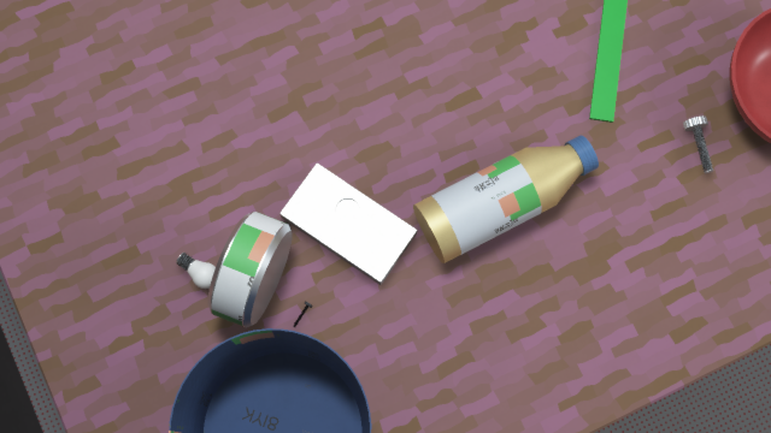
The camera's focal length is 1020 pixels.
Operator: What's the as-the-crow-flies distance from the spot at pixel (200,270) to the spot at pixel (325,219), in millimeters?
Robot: 106
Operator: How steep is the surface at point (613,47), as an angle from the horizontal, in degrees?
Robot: 0
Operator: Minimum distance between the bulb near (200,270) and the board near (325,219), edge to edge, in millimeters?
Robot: 66
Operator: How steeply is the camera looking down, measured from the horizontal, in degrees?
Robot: 77
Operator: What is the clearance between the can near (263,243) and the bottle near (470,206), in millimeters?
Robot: 98
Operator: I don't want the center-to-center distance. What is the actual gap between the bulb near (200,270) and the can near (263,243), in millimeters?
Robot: 10
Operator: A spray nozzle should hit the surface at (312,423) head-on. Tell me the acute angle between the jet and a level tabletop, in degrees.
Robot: 90
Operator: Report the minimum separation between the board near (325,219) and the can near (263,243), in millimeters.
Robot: 15
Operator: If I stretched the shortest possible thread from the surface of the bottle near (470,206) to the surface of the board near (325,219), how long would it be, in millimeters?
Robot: 5
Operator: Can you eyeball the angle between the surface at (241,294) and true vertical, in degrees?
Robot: 56
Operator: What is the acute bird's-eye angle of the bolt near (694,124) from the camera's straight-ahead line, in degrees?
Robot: 11
